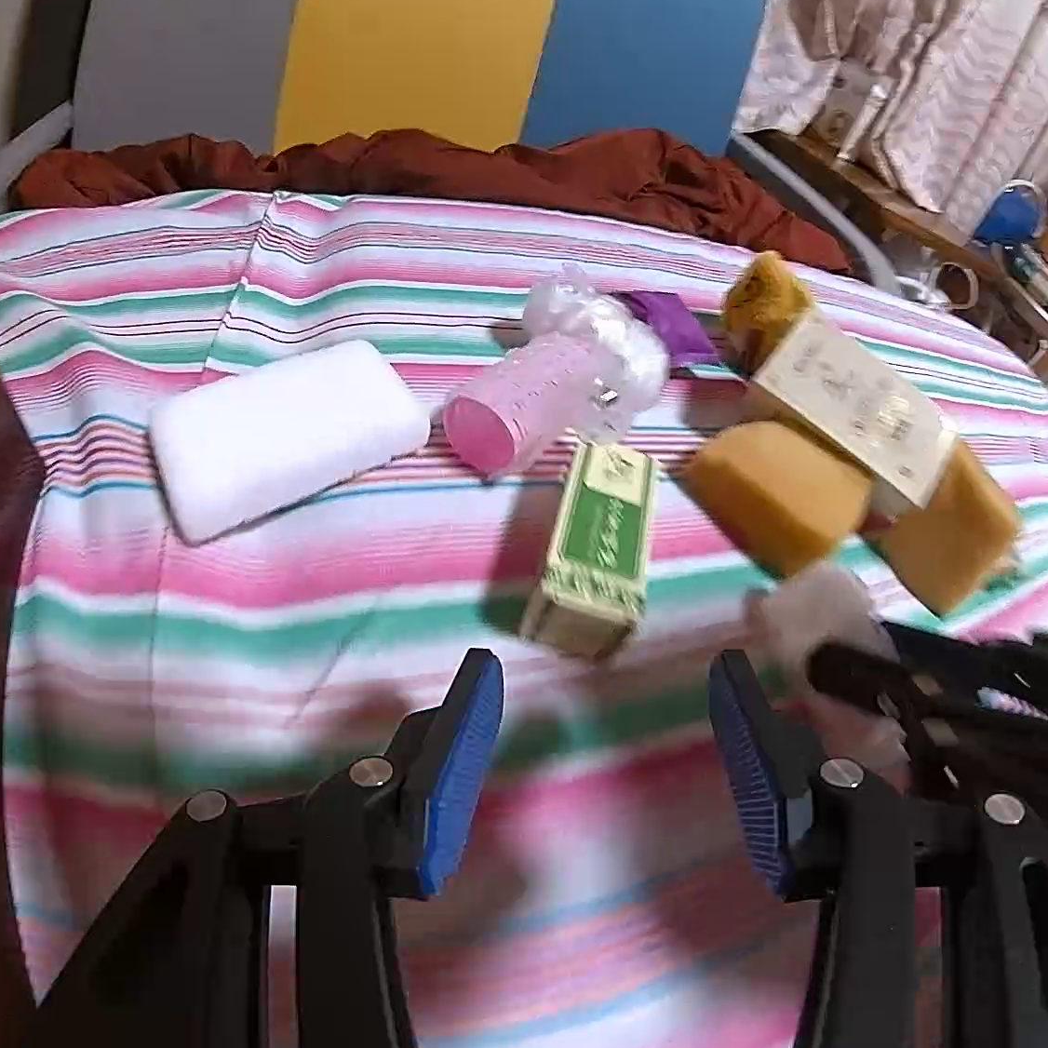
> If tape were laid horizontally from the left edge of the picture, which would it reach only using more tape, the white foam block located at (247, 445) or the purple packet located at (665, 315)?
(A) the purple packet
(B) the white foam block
A
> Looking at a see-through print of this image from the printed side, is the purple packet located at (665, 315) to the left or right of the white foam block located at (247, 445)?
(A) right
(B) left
A
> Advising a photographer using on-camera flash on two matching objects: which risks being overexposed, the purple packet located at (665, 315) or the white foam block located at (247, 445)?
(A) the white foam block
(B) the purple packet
A
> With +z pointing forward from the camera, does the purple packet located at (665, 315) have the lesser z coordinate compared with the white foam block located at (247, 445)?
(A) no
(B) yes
A
